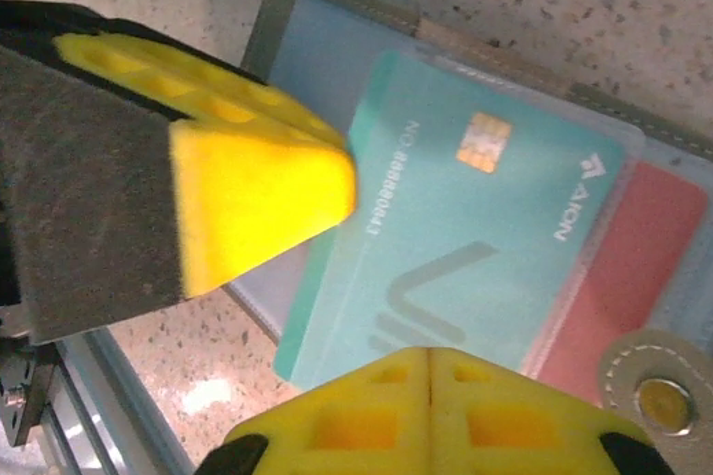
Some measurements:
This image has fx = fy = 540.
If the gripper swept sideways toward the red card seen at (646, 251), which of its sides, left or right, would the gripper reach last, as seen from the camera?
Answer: right
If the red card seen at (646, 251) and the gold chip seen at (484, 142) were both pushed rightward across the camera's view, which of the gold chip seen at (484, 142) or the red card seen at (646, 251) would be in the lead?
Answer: the red card
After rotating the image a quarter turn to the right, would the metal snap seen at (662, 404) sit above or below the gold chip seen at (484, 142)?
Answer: below
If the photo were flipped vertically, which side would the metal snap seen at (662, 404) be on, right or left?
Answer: right
